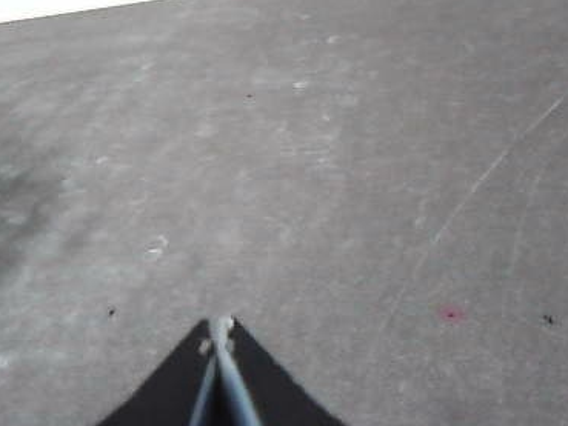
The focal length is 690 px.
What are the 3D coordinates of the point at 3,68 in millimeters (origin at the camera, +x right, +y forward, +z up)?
(-279, 670, 145)

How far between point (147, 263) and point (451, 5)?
372mm

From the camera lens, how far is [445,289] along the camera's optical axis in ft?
1.028

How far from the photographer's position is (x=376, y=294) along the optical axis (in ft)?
1.042

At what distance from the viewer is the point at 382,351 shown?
289 millimetres

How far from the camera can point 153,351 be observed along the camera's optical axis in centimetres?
30.9

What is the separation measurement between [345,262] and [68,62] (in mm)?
429

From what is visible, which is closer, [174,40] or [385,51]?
[385,51]

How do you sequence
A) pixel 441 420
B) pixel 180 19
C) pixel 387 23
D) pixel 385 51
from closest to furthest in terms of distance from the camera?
pixel 441 420 < pixel 385 51 < pixel 387 23 < pixel 180 19

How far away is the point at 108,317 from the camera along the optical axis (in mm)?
333

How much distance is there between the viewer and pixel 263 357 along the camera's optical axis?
4.37 inches

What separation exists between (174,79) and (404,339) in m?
0.351

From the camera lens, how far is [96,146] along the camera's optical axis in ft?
1.615

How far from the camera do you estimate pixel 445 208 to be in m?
0.362

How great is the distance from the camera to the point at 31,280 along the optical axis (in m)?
0.369

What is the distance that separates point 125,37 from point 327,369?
19.47 inches

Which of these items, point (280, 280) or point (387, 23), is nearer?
point (280, 280)

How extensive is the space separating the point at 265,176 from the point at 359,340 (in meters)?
0.150

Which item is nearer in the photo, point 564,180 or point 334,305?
point 334,305

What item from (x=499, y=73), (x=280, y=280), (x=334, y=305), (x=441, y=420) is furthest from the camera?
(x=499, y=73)

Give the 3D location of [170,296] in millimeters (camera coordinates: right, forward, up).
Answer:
(-56, 340, -41)

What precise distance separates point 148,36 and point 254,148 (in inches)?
11.20

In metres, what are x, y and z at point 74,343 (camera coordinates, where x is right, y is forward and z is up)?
(-0.099, 0.322, -0.062)
